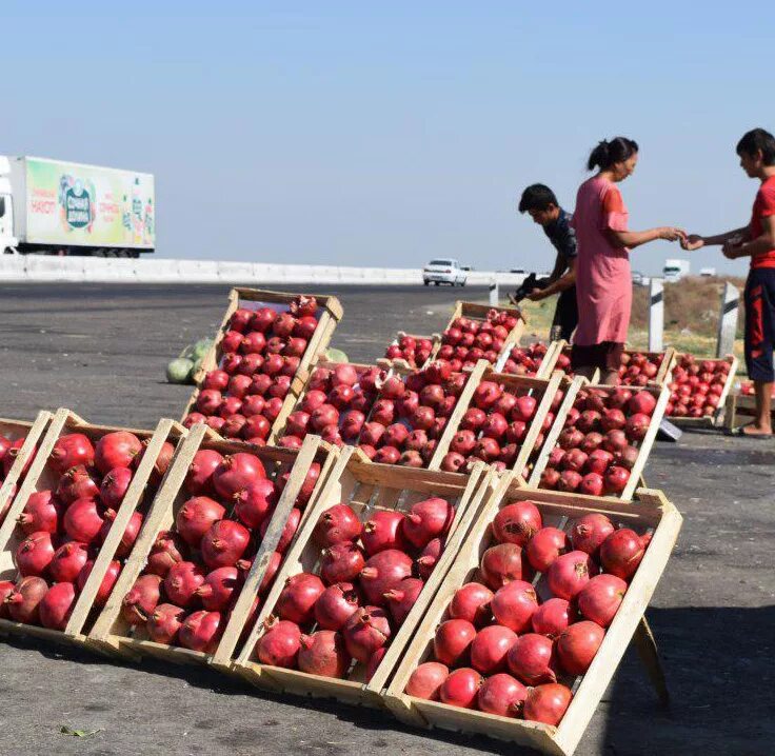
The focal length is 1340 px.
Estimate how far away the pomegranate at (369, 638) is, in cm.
480.9
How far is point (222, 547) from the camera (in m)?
5.281
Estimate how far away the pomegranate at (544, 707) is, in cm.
435.5
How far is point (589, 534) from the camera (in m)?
4.887
